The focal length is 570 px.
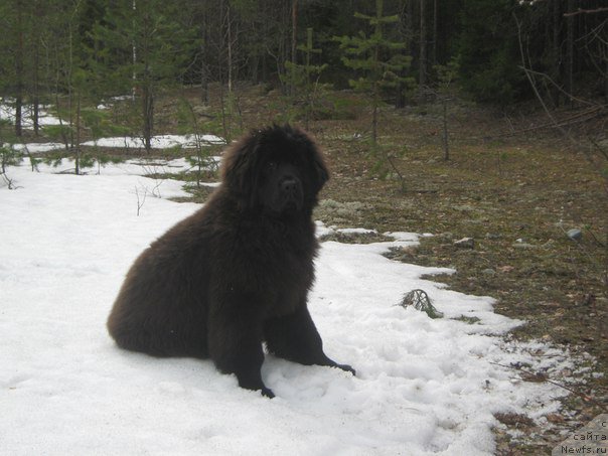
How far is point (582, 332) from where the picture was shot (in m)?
5.45

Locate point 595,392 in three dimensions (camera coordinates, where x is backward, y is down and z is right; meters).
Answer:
(-4.32, 1.23, 2.19)

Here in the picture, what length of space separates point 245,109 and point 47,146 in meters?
13.2

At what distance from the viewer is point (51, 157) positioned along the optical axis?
16.4 metres

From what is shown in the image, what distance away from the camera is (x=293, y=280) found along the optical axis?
4.35 meters

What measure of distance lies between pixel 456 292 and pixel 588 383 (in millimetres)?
2437

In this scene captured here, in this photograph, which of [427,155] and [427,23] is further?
[427,23]

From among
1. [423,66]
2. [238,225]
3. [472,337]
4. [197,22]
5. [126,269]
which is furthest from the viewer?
[197,22]

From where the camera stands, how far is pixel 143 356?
452 cm

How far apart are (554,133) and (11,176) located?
19.6 meters

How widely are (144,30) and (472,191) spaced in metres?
13.0

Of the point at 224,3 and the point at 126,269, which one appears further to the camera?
the point at 224,3

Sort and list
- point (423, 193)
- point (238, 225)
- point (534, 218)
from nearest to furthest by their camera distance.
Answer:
point (238, 225) → point (534, 218) → point (423, 193)

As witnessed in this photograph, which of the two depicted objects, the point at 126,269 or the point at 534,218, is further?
the point at 534,218

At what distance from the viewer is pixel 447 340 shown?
530cm

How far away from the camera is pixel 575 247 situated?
8.59 meters

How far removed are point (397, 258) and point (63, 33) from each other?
59.9 ft

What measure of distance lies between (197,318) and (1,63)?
21.1m

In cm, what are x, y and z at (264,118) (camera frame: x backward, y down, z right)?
(-2878, -550, -199)

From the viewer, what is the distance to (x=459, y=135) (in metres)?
23.9

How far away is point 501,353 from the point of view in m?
5.07

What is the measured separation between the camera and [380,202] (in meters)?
12.5

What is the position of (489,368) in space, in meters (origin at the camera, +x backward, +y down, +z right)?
(-4.77, 1.17, 1.54)
